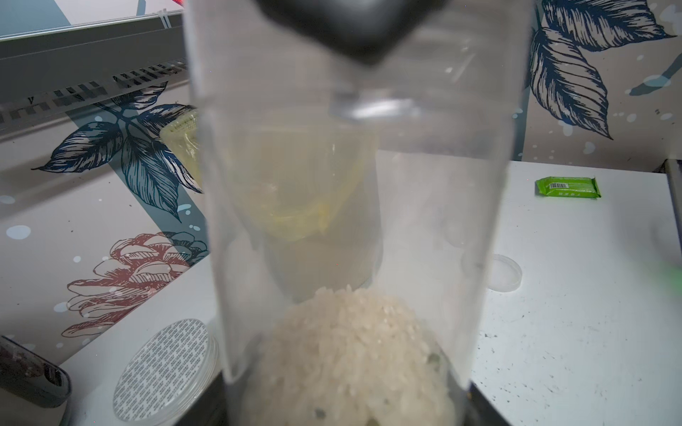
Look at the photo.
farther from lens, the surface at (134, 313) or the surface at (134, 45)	the surface at (134, 313)
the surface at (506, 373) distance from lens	256 mm
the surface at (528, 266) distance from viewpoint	346 mm
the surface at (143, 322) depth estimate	446 mm
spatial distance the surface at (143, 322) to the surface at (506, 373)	578 mm
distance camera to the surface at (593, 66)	432 mm
